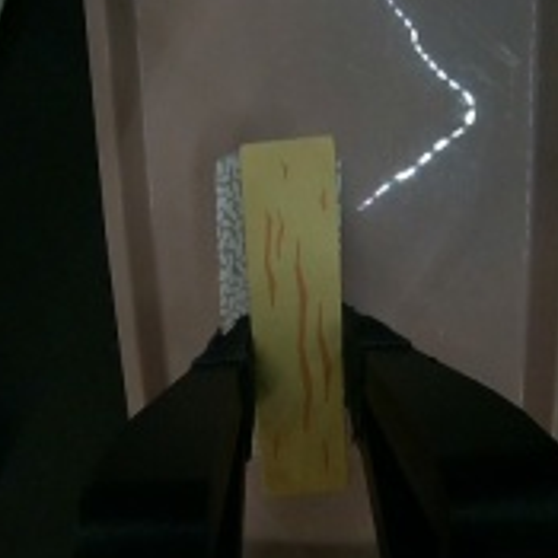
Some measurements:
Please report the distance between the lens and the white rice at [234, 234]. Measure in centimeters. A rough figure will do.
16 cm
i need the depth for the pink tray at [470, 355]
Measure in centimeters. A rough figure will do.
19 cm
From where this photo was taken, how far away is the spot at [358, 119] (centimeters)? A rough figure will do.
18 cm
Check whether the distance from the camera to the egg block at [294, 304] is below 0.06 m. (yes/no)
no
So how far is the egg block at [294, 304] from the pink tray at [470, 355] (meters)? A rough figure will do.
0.09 m
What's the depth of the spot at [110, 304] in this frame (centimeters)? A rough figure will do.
19 cm
